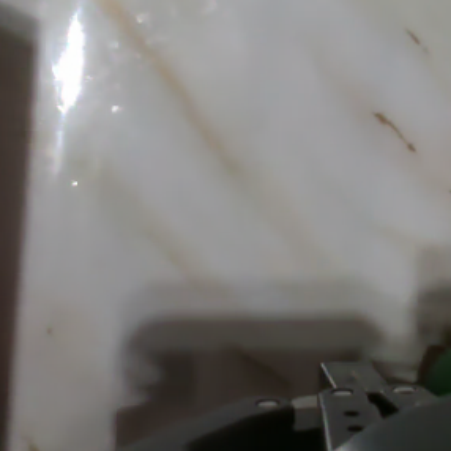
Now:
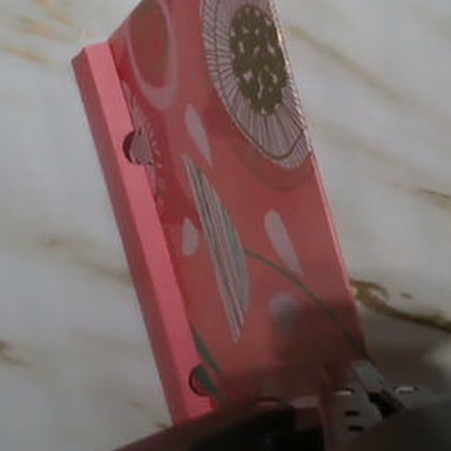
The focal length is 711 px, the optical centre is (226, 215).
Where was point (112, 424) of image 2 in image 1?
out of view
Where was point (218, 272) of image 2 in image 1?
out of view
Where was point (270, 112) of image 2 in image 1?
out of view
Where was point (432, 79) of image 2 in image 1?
[307, 171]
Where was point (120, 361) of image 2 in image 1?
out of view
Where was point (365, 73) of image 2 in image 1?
[201, 119]
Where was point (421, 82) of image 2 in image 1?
[288, 169]
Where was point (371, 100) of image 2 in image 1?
[197, 167]
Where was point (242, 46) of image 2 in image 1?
out of view
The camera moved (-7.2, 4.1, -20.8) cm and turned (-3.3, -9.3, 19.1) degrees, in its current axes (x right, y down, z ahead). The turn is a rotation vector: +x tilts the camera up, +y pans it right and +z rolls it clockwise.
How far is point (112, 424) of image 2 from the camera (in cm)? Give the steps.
In image 1: out of view, so can't triangulate
Depth ~ 48.2 cm
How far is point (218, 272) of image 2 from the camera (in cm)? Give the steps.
In image 1: out of view, so can't triangulate
Depth ~ 38.7 cm
